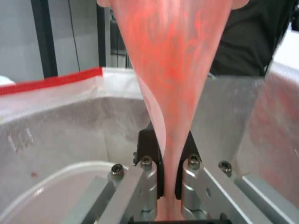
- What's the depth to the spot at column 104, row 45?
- Approx. 1149 mm.
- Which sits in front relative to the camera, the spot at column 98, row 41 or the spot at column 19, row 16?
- The spot at column 19, row 16.
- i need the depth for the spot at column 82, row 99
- Approx. 197 mm.
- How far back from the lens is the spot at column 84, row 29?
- Approx. 932 mm.
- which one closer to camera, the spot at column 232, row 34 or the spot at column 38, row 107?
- The spot at column 38, row 107.
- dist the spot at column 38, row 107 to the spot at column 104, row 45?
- Approx. 1070 mm.
